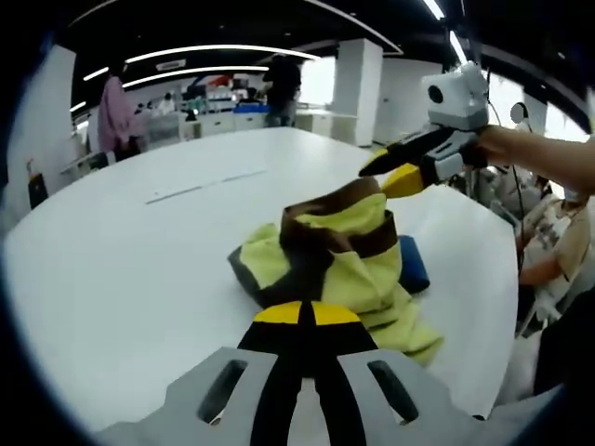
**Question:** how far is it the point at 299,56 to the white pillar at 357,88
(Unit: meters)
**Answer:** 2.449 meters

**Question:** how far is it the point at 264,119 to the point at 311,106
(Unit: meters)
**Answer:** 2.812 meters

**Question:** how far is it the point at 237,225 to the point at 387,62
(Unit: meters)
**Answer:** 5.457 meters

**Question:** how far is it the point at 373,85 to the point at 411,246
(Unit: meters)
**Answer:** 4.616 meters

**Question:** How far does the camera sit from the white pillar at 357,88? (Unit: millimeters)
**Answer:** Its depth is about 3406 millimeters.

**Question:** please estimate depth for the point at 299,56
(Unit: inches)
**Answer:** Around 167.2 inches.

